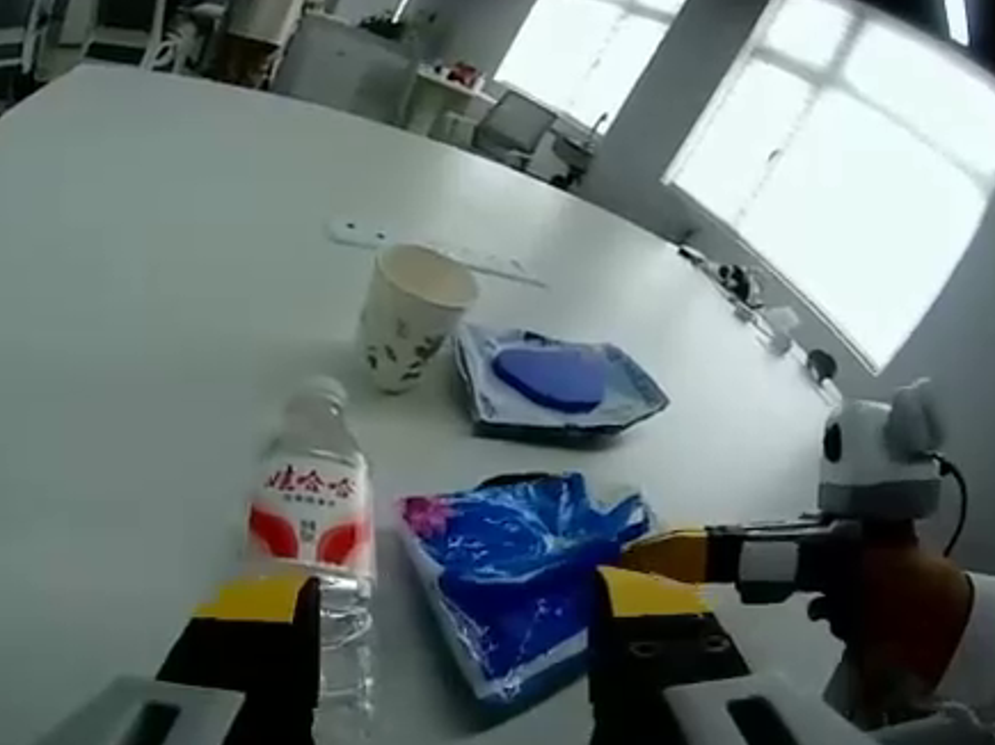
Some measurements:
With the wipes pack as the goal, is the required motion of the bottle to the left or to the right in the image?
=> Right
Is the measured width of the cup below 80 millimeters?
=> Yes
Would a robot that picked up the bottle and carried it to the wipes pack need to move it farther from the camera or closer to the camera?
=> Farther
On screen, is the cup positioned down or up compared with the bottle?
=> Up
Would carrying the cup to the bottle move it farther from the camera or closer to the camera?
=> Closer
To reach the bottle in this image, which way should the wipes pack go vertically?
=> Down
